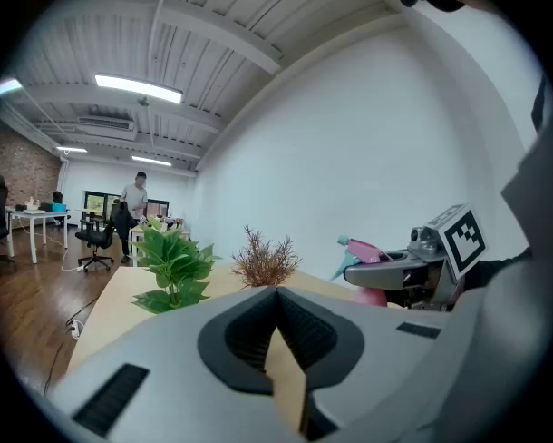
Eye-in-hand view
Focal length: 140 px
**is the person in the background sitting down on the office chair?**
No, the person in the background is standing.

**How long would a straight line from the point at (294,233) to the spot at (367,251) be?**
About 32.1 inches

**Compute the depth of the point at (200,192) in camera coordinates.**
About 134.3 inches

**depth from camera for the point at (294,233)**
About 39.0 inches

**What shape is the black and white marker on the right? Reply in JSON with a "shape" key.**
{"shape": "square"}

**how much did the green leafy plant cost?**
Can't tell the plant's price from the photo.

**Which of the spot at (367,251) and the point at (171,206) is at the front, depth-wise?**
The spot at (367,251)

